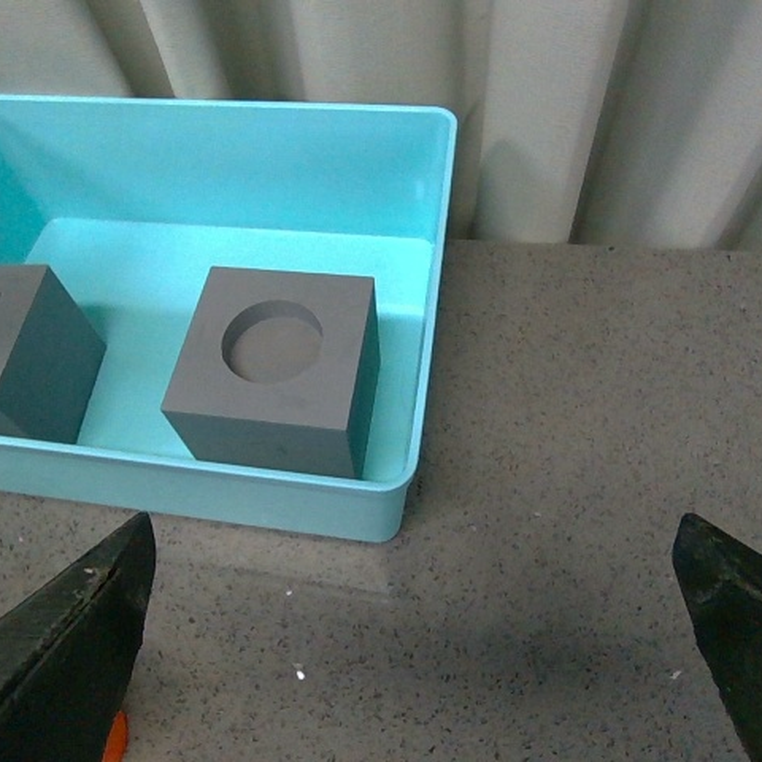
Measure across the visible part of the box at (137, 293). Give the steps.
Actual size: about 24.6 cm
Edges: (114, 506), (159, 100)
Size in pixels = sqrt((159 - 114)^2 + (506 - 100)^2) = 408 px
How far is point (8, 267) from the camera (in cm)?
35.4
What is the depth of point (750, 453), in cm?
34.6
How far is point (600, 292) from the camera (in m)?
0.412
